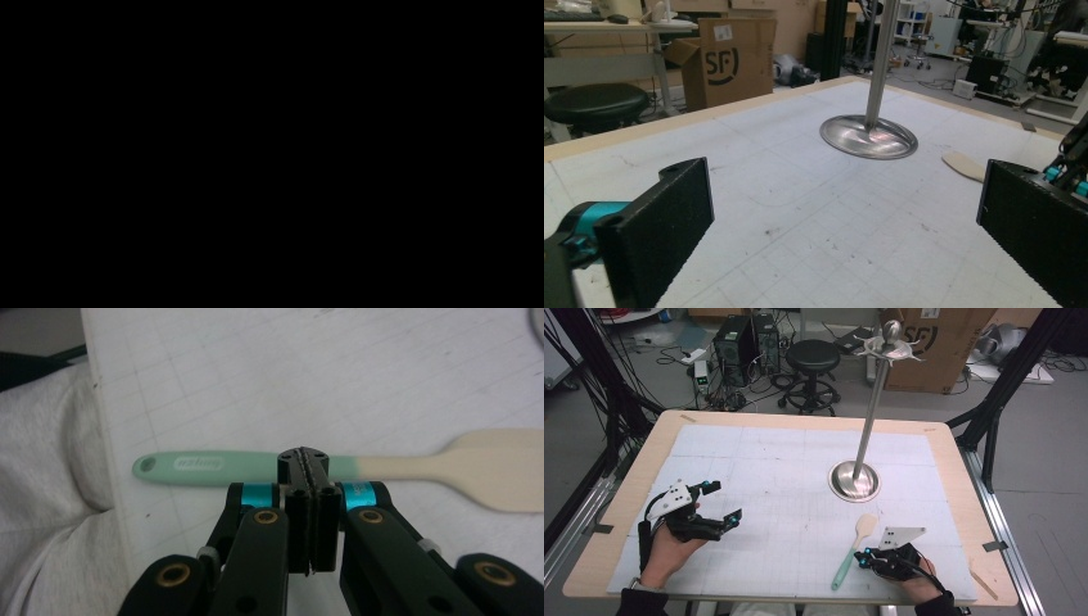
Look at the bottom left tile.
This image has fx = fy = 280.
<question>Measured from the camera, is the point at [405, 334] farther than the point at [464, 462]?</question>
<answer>Yes.</answer>
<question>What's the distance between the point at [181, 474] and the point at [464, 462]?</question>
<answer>Around 12.9 cm.</answer>
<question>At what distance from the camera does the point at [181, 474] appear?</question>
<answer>Around 13.4 cm.</answer>
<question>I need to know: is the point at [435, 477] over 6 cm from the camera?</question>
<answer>Yes.</answer>
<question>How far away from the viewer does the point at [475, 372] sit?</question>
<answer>Around 14.6 cm.</answer>
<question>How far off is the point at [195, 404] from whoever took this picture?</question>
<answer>Around 15.8 cm.</answer>
